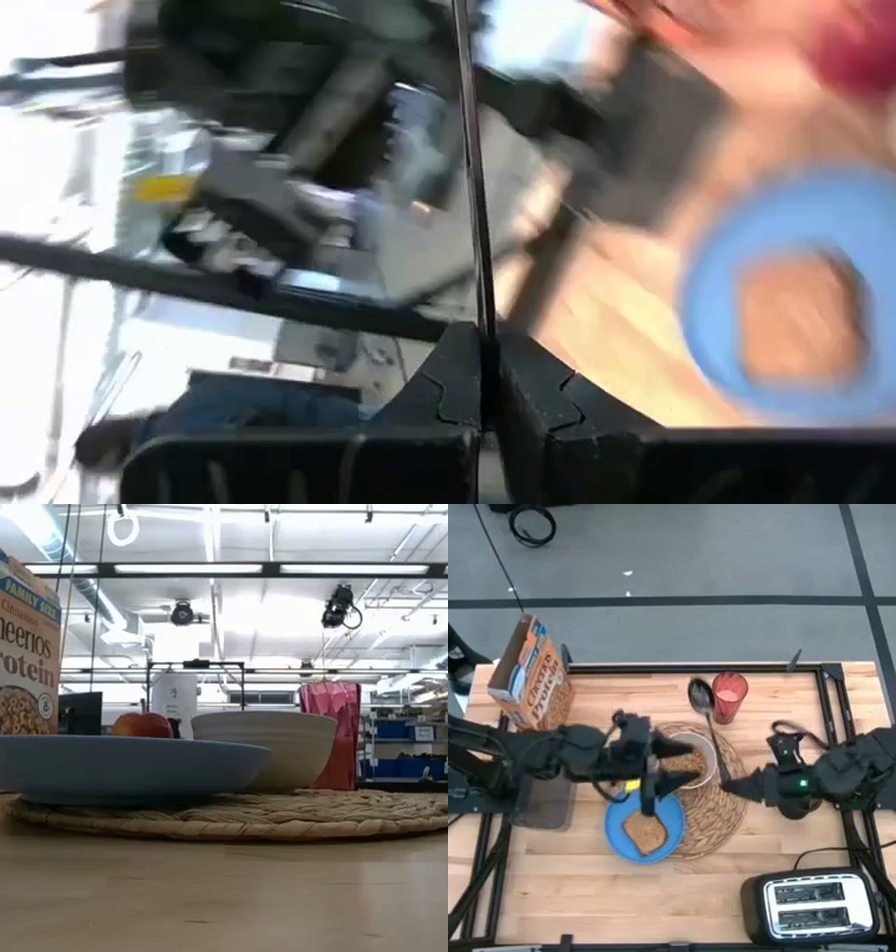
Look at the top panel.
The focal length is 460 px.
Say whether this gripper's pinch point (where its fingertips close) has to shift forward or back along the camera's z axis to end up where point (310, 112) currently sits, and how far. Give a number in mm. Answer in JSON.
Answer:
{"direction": "forward", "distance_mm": 95}

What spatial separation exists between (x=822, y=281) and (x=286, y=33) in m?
0.408

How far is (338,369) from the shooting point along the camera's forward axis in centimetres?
475.7

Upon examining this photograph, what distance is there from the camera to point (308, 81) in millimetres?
202

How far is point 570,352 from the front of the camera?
64.8cm

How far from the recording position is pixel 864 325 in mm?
321

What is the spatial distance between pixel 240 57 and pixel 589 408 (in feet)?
0.695

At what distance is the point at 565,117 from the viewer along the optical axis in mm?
641

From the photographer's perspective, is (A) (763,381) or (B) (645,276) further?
(B) (645,276)

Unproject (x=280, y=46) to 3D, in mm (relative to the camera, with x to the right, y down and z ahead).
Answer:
(-73, -93, 201)

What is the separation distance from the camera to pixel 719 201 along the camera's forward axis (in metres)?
0.482

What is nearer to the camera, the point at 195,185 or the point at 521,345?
the point at 521,345

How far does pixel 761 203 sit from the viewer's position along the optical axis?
0.395 meters

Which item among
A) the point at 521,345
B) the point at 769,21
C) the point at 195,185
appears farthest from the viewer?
the point at 769,21

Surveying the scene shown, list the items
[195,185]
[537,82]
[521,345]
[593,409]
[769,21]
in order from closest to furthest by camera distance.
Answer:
[593,409], [521,345], [195,185], [769,21], [537,82]

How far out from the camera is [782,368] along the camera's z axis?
1.168 feet

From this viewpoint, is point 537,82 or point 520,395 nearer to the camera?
point 520,395

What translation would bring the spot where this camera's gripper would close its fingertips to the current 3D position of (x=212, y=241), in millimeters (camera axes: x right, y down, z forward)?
(-112, -25, 89)

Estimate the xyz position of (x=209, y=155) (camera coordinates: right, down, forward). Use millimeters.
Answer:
(-98, -42, 188)

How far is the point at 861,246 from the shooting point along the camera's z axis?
0.336 m

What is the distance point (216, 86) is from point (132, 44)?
1.80 inches

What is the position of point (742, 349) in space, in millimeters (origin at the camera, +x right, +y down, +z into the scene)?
(256, 80, 388)

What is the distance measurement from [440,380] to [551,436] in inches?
0.73

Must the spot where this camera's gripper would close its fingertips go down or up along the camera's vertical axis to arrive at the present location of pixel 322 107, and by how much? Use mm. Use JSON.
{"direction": "up", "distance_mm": 85}

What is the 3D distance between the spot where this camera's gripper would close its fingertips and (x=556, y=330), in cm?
61.1

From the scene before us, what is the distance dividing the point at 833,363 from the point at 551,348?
0.390m

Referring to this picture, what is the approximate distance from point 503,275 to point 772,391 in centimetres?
53.7
